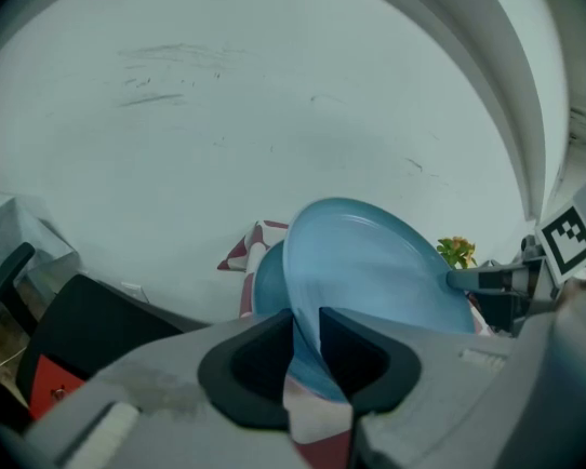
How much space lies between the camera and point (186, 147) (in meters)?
0.257

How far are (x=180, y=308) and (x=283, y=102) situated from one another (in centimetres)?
68.4

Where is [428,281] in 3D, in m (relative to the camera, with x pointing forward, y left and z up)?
(0.183, -0.188, -0.068)

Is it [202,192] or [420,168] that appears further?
[420,168]

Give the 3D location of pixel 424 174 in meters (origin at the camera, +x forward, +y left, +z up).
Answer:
(0.363, -0.370, 0.166)

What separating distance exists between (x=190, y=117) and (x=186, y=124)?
16mm

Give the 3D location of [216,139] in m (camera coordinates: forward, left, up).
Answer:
(0.261, 0.144, 0.175)

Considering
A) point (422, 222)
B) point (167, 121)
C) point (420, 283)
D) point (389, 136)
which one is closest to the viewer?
point (420, 283)

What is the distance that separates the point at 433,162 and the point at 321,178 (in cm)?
34.3

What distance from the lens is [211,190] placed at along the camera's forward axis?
31.2cm

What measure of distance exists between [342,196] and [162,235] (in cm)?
44.8

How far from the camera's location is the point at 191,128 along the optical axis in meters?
0.240

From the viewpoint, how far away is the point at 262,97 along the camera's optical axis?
233mm

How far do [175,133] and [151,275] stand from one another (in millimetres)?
408

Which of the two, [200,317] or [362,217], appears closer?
[362,217]

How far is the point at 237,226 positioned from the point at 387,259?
0.309m

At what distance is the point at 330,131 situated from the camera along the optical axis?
0.283 meters

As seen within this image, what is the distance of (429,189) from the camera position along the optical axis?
39.3cm

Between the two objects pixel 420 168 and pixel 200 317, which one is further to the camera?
pixel 200 317

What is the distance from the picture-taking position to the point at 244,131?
262 millimetres

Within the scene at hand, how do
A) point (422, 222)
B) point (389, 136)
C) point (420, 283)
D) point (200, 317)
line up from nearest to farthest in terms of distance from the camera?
point (420, 283) < point (389, 136) < point (422, 222) < point (200, 317)

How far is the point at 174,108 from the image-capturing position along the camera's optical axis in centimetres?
21.3

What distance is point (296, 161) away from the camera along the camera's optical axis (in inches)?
12.13
